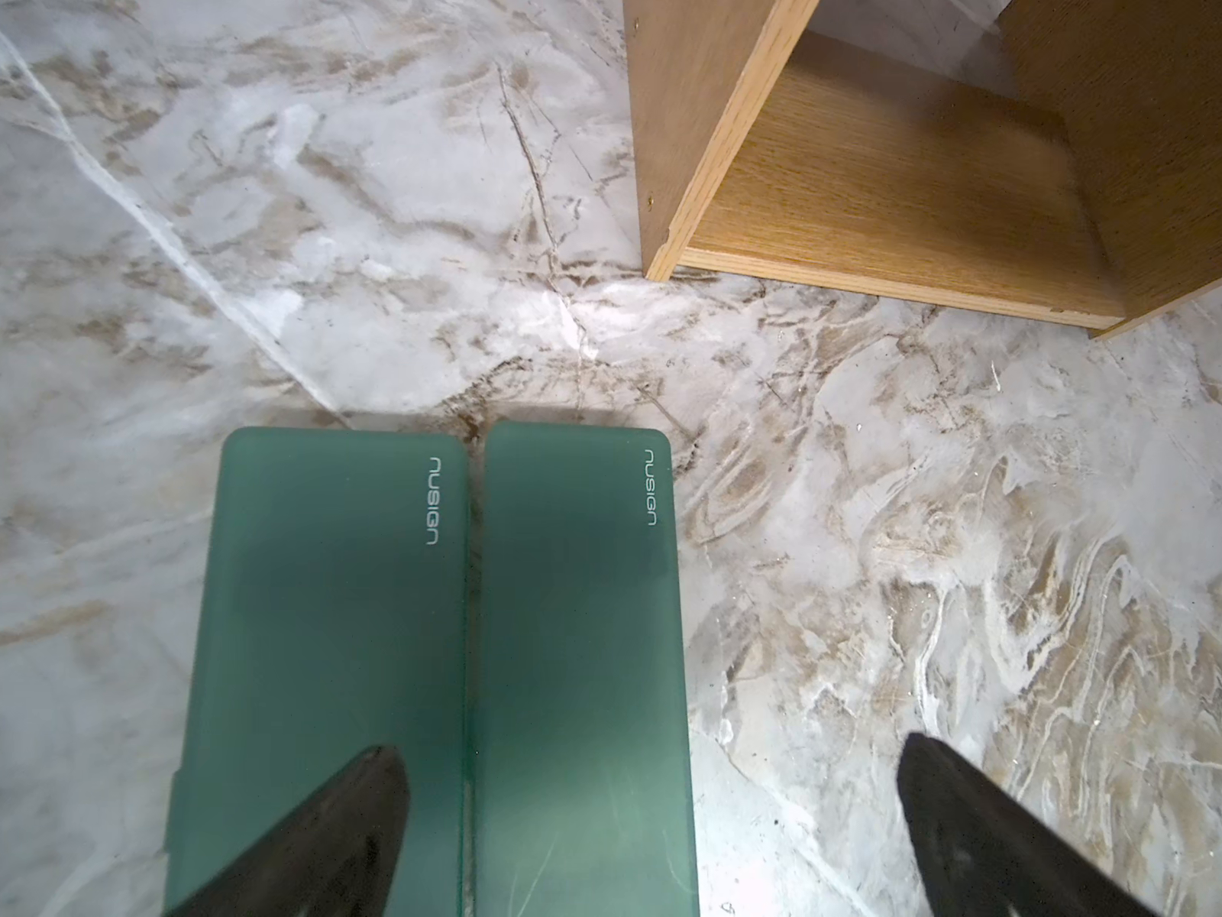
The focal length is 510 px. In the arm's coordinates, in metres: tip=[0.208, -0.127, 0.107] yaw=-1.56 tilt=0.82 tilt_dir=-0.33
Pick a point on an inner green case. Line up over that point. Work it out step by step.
Inner green case: at (583, 788)
Going straight down, the gripper lands at: (575, 714)
Offset right in the picture ≈ 0.004 m
Offset up in the picture ≈ -0.020 m
Picture right, in the arm's axes = (cos(yaw), sin(yaw)) = (cos(-1.56), sin(-1.56)) = (0.011, -1.000)
Picture up, in the arm's axes = (-sin(yaw), cos(yaw)) = (1.000, 0.011)
Move = offset right · picture right + offset up · picture up = 0.004 · (0.011, -1.000) + (-0.020) · (1.000, 0.011) = (-0.020, -0.004) m
Target = tip + move = (0.208, -0.127) + (-0.020, -0.004) = (0.188, -0.131) m
Distance to move = √((-0.020)² + (-0.004)²) = 0.02040 m
Lined up before moving (within 0.02 m)? 0.02040 ≥ 0.02, so no
